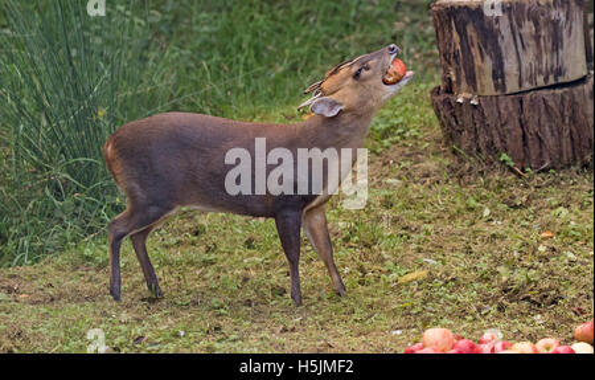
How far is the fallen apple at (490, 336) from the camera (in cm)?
882.0
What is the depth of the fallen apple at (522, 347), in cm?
808.6
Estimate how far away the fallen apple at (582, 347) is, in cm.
832.8
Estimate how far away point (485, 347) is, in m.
8.328
